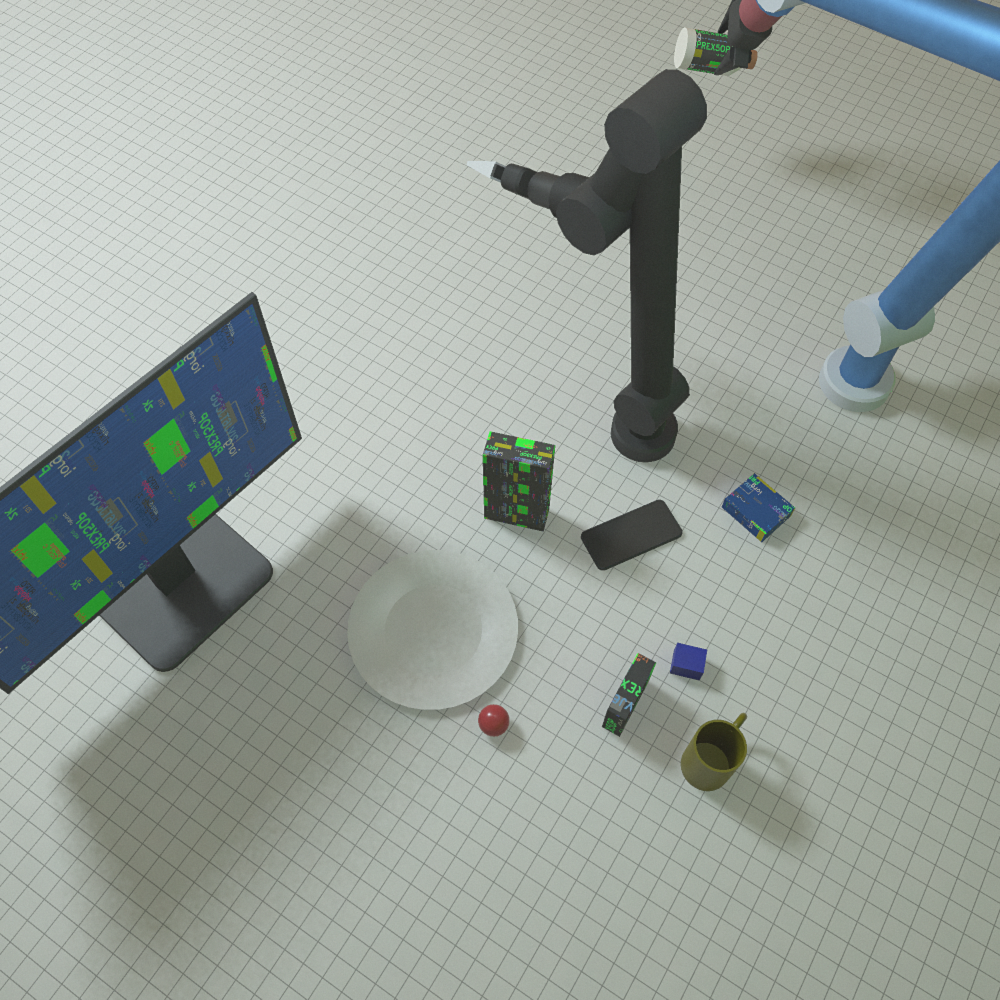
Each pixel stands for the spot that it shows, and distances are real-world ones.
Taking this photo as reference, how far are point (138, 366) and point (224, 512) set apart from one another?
329 millimetres

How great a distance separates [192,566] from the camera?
1445mm

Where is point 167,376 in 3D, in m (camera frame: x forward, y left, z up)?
(1.139, 0.381, 0.142)

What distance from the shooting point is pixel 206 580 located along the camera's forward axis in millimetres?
1452

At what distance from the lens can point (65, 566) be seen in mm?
1200

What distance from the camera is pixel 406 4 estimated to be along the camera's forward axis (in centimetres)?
211.3

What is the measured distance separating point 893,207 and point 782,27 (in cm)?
53.1

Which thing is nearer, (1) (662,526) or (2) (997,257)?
(1) (662,526)

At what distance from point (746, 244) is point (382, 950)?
4.261 feet

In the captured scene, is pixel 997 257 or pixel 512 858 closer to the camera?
pixel 512 858

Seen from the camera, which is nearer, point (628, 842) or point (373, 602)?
point (628, 842)

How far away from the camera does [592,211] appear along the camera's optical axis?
1.170 m

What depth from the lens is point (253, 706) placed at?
1.370 meters

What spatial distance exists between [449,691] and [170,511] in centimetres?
44.5

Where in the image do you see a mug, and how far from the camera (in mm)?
[716, 752], 1337 mm

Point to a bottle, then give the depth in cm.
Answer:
[704, 51], 162.9 cm

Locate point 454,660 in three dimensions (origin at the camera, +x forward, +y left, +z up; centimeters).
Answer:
(139.9, 6.4, -22.6)

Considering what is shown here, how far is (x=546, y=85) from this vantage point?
1989 mm

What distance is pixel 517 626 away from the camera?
1.412 meters
